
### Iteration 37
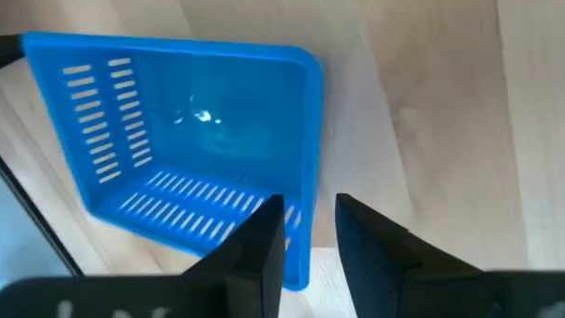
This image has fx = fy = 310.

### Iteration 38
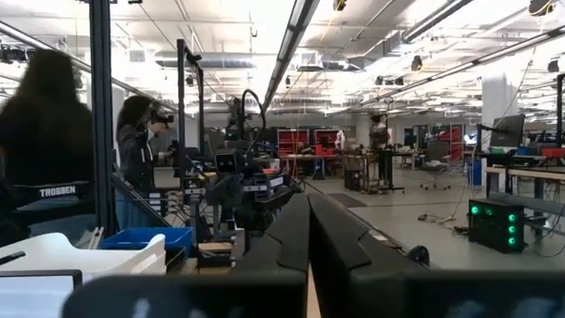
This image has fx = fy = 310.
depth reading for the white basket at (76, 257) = 449 mm
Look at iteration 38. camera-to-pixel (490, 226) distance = 3375 mm
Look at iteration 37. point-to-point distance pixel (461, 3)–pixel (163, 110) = 173 mm
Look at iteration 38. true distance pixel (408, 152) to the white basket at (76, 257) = 5749 mm
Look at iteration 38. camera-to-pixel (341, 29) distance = 4477 mm
